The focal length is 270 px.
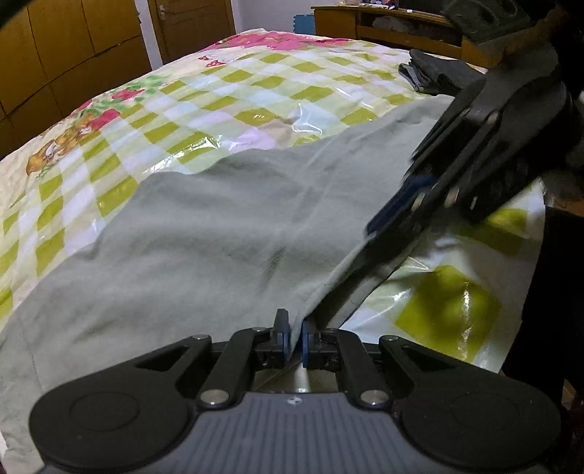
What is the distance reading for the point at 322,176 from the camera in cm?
25.1

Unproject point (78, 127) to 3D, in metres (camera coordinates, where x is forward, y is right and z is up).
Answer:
(0.517, -0.599, 0.349)

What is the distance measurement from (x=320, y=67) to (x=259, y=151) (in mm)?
364

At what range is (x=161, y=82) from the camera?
1.965ft

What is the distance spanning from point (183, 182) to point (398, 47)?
1419 mm

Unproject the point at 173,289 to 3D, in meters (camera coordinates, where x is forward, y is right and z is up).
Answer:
(0.179, -0.085, -0.027)

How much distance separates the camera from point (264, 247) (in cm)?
19.7

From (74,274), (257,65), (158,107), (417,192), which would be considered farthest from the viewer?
(257,65)

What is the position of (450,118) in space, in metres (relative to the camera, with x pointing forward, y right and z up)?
(0.129, 0.095, 0.081)

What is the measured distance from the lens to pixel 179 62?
75.6cm

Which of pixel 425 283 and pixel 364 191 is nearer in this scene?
pixel 425 283

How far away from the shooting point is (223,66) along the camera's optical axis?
54.5 centimetres

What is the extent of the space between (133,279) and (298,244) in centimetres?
13.1

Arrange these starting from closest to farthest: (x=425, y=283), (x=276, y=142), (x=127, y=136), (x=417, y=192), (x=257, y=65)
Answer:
1. (x=417, y=192)
2. (x=425, y=283)
3. (x=276, y=142)
4. (x=127, y=136)
5. (x=257, y=65)

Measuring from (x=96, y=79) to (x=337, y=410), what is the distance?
2404 millimetres

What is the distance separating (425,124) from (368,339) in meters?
0.305

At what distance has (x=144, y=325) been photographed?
162 mm

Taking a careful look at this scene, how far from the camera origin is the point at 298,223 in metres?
0.213

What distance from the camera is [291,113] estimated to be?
35.8 cm

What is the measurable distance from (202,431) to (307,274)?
0.434 ft

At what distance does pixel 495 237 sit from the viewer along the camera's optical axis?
0.171 metres

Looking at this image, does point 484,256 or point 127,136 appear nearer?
point 484,256

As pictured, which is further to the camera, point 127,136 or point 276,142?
point 127,136
